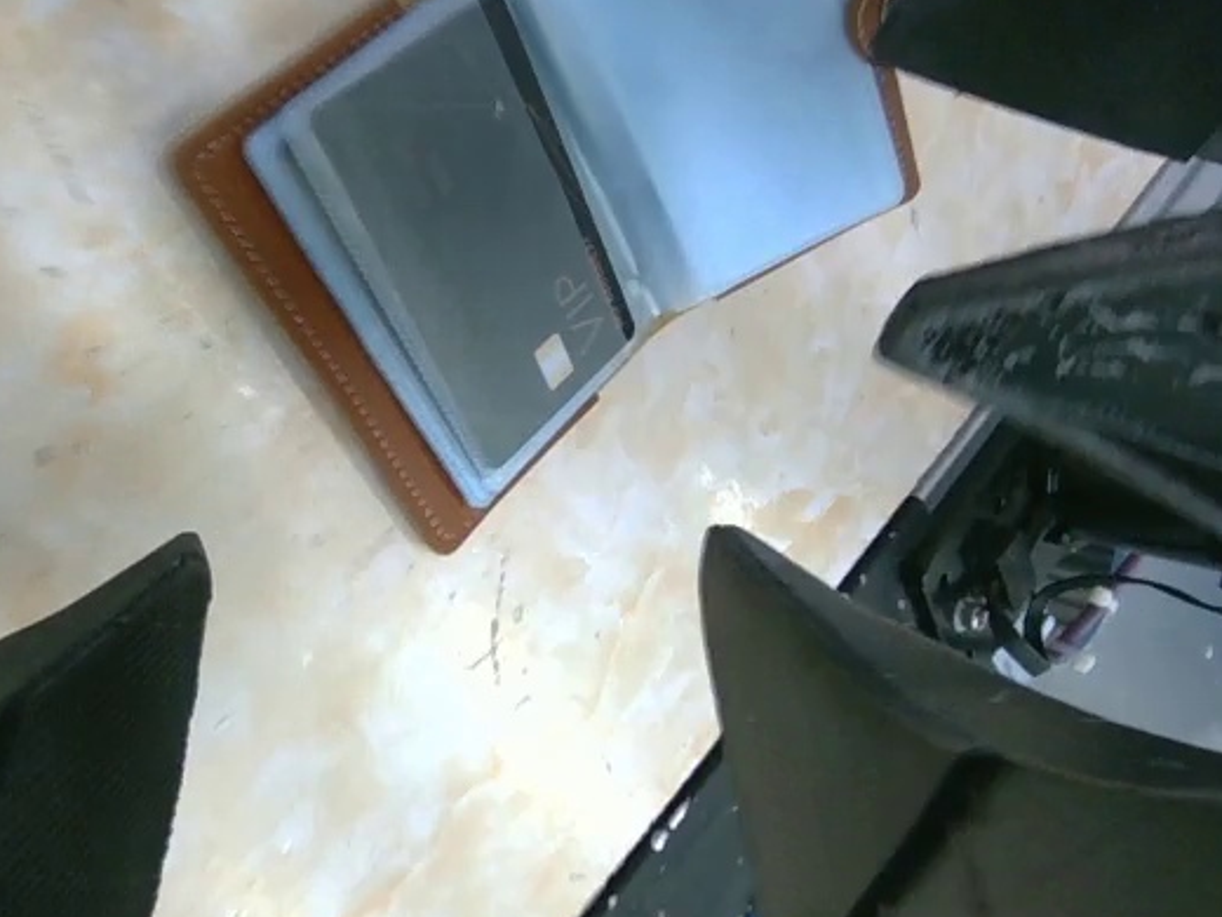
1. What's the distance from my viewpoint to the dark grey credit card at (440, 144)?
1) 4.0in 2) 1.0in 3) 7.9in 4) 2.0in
3
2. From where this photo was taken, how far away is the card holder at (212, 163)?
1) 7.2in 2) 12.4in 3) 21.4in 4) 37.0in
1
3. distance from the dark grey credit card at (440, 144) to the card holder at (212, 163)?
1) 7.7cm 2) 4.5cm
2
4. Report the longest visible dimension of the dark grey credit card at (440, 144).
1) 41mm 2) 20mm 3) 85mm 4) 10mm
3
